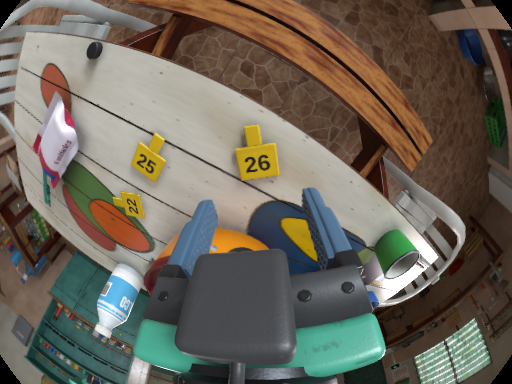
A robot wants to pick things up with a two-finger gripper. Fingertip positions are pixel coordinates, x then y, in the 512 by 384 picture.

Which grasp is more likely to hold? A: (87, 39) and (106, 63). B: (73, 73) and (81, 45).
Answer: A

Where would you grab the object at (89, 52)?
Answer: [[92, 67], [102, 33]]

